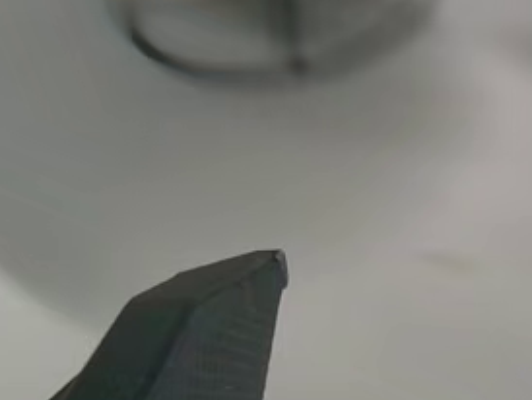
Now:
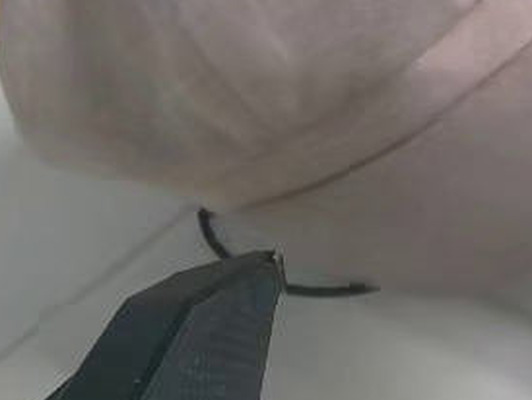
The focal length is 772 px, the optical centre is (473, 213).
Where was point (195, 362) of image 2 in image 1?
on the gripper
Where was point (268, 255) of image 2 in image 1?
on the gripper
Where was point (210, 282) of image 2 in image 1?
on the gripper
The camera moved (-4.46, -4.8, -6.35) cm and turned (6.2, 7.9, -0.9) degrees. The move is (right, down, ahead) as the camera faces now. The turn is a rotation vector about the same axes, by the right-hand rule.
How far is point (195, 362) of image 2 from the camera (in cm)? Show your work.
In image 1: it moves with the camera, so can't triangulate
Estimated depth: about 7.4 cm
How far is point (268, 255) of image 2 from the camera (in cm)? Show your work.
In image 1: it moves with the camera, so can't triangulate
Estimated depth: about 10.0 cm
